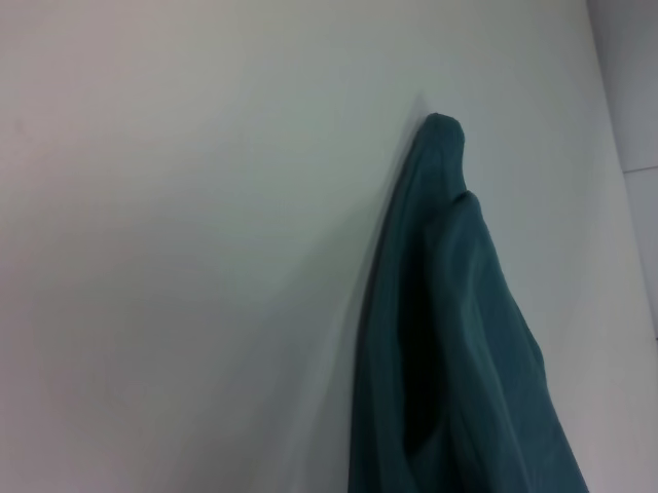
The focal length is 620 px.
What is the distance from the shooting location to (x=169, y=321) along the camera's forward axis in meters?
0.141

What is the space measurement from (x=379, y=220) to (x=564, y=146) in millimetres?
405

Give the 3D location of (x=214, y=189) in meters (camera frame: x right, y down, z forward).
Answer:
(-0.027, -0.016, 0.159)

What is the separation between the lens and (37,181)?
4.64 inches

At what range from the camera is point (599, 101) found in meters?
0.817

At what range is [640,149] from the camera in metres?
0.913

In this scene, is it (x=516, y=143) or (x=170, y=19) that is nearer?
(x=170, y=19)

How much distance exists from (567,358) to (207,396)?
0.404 metres

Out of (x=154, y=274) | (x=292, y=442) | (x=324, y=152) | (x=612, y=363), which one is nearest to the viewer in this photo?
(x=154, y=274)

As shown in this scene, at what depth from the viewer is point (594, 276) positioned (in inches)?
25.23

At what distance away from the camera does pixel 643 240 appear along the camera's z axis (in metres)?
1.010

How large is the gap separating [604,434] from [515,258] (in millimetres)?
291

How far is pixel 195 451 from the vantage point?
0.144 metres

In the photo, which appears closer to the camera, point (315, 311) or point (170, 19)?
point (170, 19)

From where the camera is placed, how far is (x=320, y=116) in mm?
209

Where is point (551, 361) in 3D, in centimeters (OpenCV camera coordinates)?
(16.0, 7.8, 44.2)

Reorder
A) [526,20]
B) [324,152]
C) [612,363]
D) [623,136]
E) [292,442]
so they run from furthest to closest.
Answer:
[623,136], [612,363], [526,20], [324,152], [292,442]

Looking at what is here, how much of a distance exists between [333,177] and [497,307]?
0.167 meters

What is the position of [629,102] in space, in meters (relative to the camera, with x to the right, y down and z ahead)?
(0.424, -0.205, 0.873)

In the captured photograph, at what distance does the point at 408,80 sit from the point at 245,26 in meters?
0.118

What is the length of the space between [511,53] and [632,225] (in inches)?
25.92

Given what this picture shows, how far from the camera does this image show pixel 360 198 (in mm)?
228

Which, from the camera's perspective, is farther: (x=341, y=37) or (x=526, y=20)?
(x=526, y=20)
